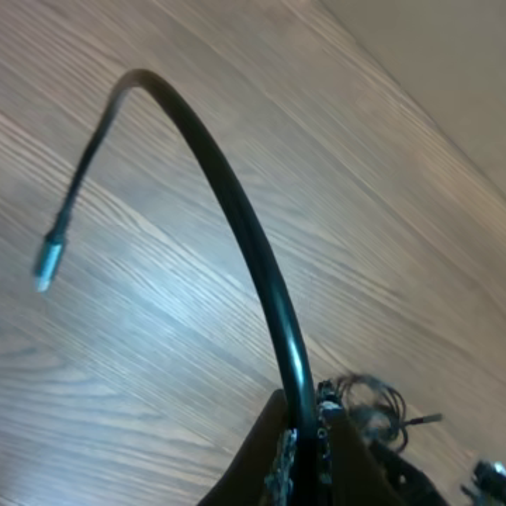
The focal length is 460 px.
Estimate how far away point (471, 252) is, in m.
0.712
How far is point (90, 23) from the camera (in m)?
0.472
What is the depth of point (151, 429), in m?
0.472
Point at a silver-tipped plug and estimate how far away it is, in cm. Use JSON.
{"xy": [52, 245], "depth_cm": 44.1}
